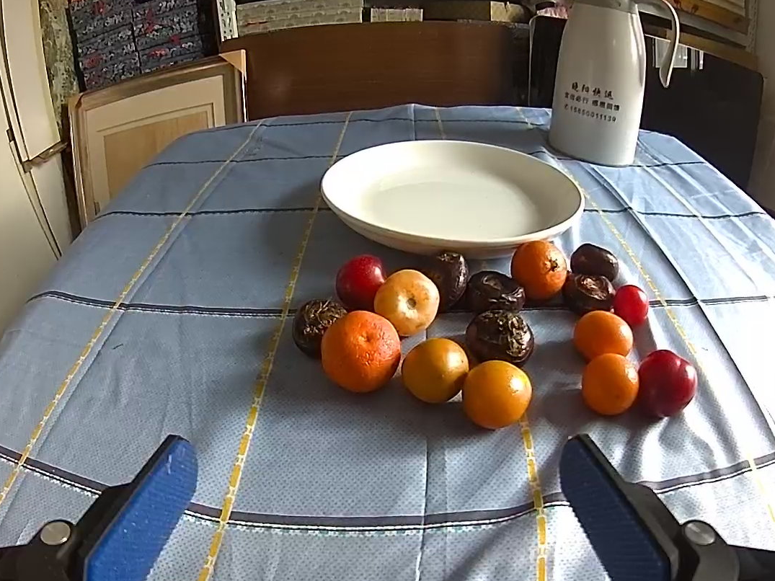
### Which one is more distant from the lens: the red apple at pixel column 665, row 377 or the white thermos jug at pixel column 598, row 100?
white thermos jug

### Looking at the large orange at pixel column 361, row 344, how wide is it in mm?
46

### Please compare the white plate at pixel column 469, row 198 and the large orange at pixel column 361, row 344 and say which is nearer to the camera.
large orange

